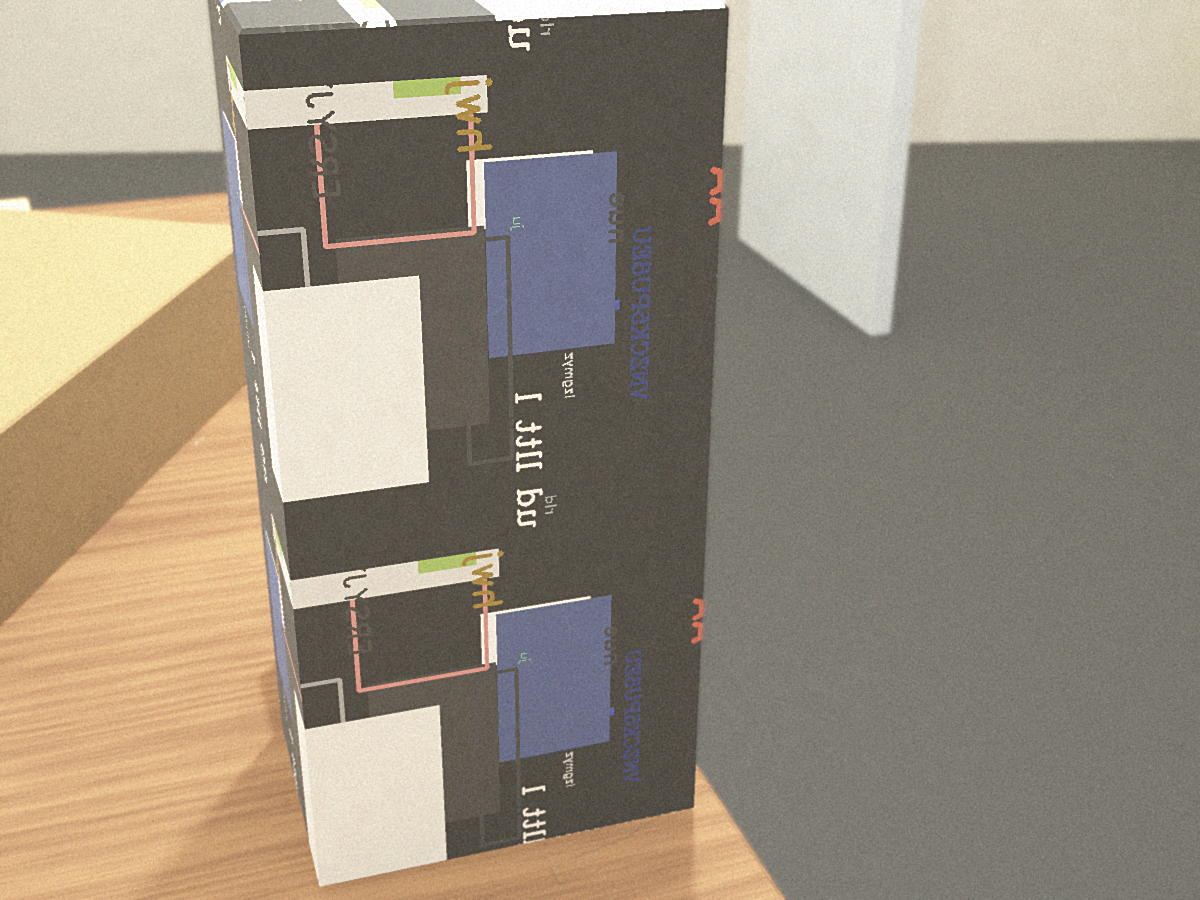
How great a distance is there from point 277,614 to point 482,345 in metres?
0.091

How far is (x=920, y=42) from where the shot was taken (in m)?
3.247

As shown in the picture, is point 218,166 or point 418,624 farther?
point 218,166

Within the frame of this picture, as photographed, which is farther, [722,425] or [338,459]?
[722,425]

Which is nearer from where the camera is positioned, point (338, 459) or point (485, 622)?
point (338, 459)

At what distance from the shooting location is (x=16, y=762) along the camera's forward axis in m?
0.359

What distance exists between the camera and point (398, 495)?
0.946 feet

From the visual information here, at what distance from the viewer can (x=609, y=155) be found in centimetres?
27.2

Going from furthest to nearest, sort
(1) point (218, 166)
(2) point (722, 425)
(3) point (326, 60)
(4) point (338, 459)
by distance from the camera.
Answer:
(1) point (218, 166), (2) point (722, 425), (4) point (338, 459), (3) point (326, 60)

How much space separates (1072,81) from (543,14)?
329.6cm

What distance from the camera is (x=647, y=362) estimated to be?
0.293 metres

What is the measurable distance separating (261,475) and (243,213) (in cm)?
6.6

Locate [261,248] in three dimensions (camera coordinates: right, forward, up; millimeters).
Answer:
(-57, 260, 34)

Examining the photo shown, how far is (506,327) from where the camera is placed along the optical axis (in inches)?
11.04

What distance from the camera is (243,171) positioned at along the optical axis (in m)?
0.269

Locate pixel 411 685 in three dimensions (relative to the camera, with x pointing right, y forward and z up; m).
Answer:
(-0.038, 0.308, -0.047)

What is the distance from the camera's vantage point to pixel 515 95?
0.262 m

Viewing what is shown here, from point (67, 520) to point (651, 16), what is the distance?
0.837 ft

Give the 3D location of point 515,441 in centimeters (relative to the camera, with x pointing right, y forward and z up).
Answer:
(-1.6, 29.1, 0.2)

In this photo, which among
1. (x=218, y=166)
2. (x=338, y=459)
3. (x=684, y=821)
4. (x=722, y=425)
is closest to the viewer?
(x=338, y=459)

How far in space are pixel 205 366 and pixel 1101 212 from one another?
8.718 ft

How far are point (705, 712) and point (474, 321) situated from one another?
1.249 m

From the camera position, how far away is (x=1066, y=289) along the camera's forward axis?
8.328 feet
